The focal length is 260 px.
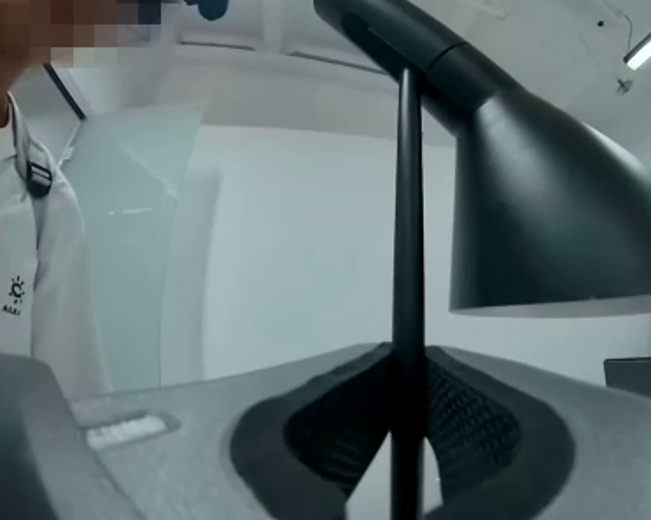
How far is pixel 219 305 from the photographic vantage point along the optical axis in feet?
4.768

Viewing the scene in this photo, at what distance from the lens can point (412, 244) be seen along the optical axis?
0.104 meters

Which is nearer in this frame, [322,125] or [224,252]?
[224,252]

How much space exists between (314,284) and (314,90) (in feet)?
5.663

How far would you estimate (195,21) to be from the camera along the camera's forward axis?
75.34 inches

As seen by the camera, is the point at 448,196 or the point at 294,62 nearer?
the point at 448,196

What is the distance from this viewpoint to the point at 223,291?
1.470 meters

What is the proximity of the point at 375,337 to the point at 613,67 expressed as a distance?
3352 millimetres

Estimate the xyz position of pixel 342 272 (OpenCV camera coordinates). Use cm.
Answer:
(9.0, 6.9, 149.9)

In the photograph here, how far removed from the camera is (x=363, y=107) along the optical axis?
205.7 centimetres

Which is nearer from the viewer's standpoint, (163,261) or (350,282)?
(163,261)

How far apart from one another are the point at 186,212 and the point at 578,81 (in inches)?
146.02

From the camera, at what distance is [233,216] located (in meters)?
1.565

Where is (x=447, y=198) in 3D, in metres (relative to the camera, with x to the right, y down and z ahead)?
(0.818, -0.410, 1.629)

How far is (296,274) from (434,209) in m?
0.964

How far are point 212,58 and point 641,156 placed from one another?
499.8 centimetres

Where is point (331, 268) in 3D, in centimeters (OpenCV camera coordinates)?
(3.2, 4.9, 150.3)

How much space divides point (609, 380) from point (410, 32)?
1.152m

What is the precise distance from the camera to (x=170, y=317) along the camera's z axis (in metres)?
1.437

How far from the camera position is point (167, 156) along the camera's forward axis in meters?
1.198

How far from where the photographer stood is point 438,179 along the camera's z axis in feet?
5.499
